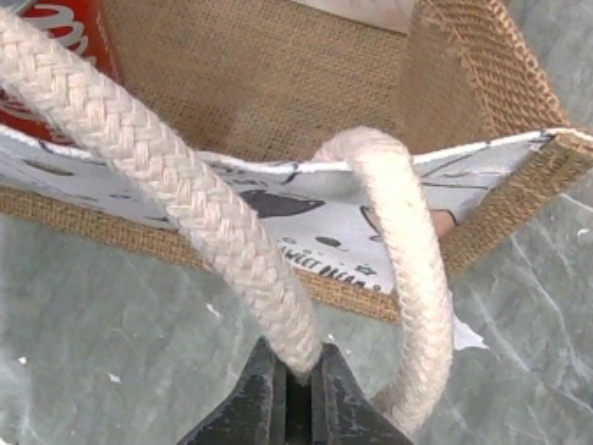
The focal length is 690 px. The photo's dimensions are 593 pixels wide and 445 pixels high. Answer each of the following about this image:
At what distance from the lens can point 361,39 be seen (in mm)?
318

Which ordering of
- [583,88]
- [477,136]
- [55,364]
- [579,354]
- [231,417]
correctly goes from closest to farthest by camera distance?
[231,417]
[477,136]
[55,364]
[579,354]
[583,88]

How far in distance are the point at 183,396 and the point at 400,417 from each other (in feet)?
0.506

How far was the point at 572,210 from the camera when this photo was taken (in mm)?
309

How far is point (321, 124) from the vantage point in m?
0.304

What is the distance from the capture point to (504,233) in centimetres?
18.9

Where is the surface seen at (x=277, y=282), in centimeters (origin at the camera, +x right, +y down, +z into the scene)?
(-0.3, 1.0, 11.5)

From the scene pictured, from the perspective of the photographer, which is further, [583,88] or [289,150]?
[583,88]

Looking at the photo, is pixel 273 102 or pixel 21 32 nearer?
pixel 21 32

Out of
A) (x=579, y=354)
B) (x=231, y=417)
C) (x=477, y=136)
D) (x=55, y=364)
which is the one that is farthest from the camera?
(x=579, y=354)

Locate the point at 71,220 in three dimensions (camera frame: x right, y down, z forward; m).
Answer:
(-0.090, 0.000, 0.278)

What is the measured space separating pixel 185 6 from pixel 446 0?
174 mm

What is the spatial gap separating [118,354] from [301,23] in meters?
0.166

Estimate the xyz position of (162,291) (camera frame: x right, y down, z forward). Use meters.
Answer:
(-0.054, 0.028, 0.282)

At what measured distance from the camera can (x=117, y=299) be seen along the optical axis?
27.9 cm

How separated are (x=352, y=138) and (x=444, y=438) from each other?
180mm

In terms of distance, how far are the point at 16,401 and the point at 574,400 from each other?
228 millimetres

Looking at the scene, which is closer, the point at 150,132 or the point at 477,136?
the point at 150,132

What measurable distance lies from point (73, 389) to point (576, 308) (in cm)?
21.4

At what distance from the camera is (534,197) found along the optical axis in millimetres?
163

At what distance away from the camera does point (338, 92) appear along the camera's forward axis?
1.017 ft

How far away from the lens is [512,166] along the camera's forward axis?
0.155 m

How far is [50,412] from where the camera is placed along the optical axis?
10.44 inches
